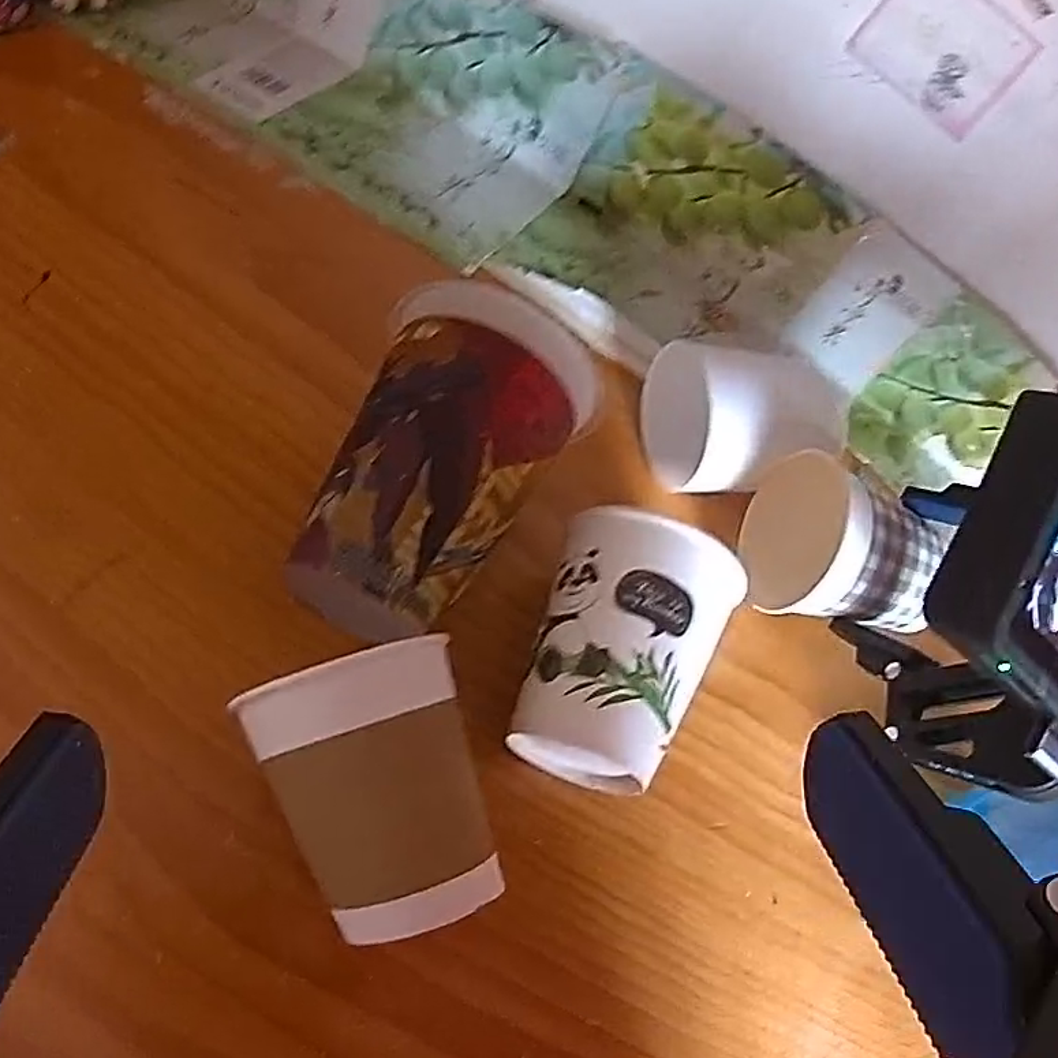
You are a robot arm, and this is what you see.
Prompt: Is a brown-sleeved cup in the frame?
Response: yes

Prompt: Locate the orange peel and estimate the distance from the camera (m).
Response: This image doesn't seem to have an orange peel in it.

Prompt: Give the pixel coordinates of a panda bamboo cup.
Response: <628, 646>

